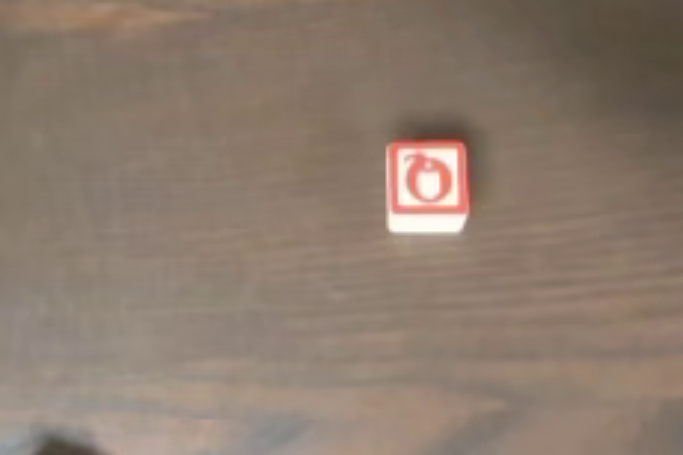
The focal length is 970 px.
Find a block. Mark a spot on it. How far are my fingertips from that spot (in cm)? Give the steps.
Where the fingertips would meet: at (209, 449), depth ≈ 9.5 cm
Block: at (429, 168), depth ≈ 37.7 cm
Ahead = object depth − fingertip depth = 37.7 − 9.5 = 28.2 cm
Right of the fingertips ≈ 8.5 cm
Down from the fingertips ≈ -0.6 cm
Distance = √(ahead² + right² + down²) = √(28.2² + 8.5² + (-0.6)²) = 29.5 cm
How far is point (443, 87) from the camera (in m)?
0.418
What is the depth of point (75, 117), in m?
0.441
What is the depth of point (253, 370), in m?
0.391
